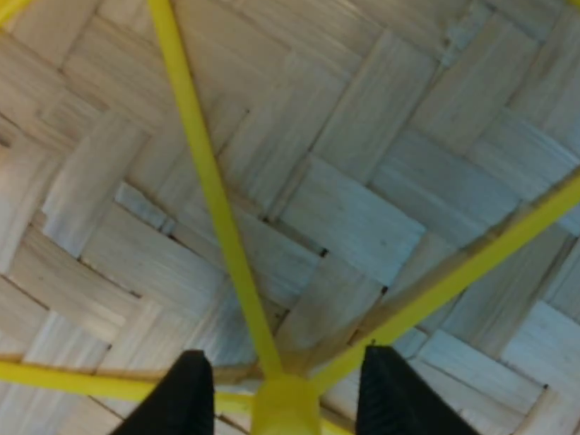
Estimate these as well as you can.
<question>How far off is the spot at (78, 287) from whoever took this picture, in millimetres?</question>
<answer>Around 135 millimetres.</answer>
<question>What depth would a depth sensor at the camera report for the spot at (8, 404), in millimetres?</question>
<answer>I'd estimate 147 millimetres.</answer>
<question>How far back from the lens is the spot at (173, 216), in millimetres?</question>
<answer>About 130 millimetres.</answer>
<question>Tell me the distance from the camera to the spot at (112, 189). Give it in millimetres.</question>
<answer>Somewhere near 131 millimetres.</answer>
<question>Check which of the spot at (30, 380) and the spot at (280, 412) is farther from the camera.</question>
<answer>The spot at (30, 380), by depth.</answer>
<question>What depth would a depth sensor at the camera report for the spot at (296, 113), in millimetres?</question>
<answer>Somewhere near 126 millimetres.</answer>
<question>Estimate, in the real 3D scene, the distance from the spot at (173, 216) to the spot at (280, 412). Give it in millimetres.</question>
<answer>Estimated: 44 millimetres.</answer>
